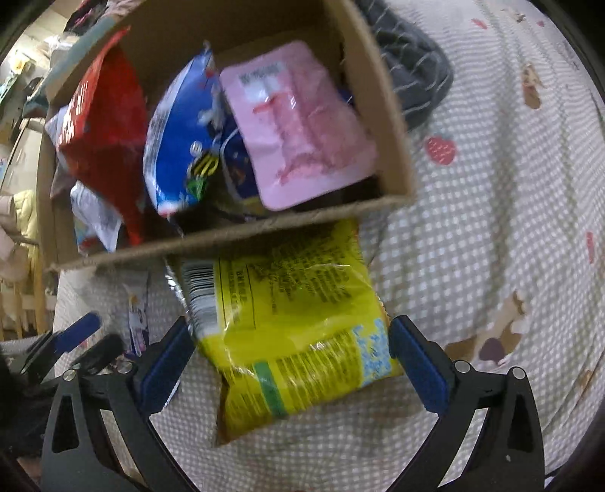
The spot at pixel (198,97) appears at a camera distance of 9.5 centimetres.
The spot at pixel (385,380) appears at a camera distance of 11.2 centimetres.
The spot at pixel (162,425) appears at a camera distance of 15.8 centimetres.
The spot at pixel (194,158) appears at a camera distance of 10.7 centimetres.
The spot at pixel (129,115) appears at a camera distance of 7.8 centimetres.
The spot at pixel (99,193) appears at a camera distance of 8.1 centimetres.
